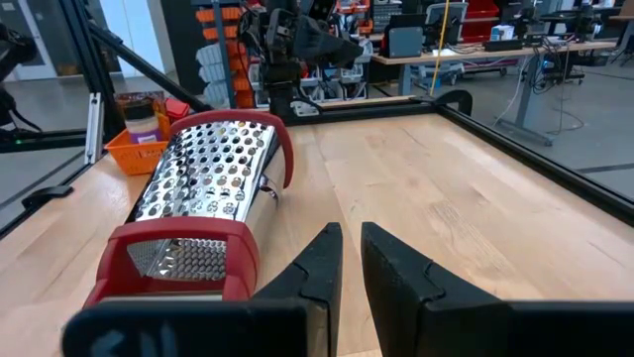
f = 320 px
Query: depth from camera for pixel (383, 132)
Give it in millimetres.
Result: 554 millimetres
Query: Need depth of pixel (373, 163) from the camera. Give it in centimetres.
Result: 44.8 centimetres
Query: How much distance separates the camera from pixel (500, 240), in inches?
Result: 11.8 inches
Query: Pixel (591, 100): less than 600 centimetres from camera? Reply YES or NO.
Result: YES
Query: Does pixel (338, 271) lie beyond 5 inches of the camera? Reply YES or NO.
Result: NO
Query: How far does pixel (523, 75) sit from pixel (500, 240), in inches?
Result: 125.0 inches
